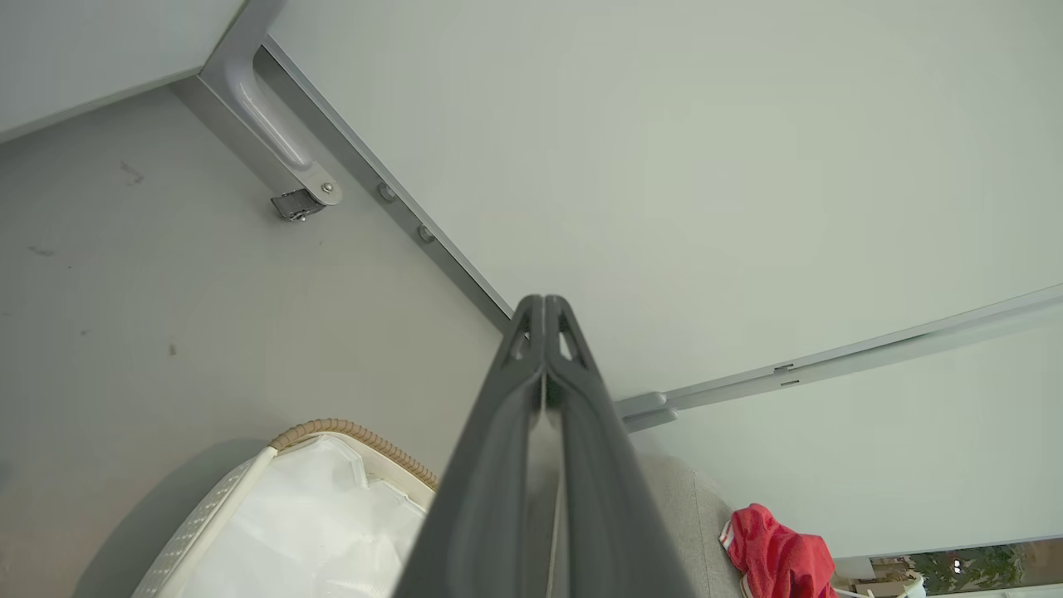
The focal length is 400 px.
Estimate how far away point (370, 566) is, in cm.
43.4
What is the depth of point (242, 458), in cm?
42.1
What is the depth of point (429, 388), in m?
0.665
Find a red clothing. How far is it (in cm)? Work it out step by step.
Position in the image: (777, 558)
Endpoints: (726, 550), (828, 550)
Size in pixels = 828 - 726 = 102 px
Actual size ~ 12.7 cm
Distance from the camera = focal length * actual size / size in pixels = 400 * 12.7 / 102 = 49.8 cm
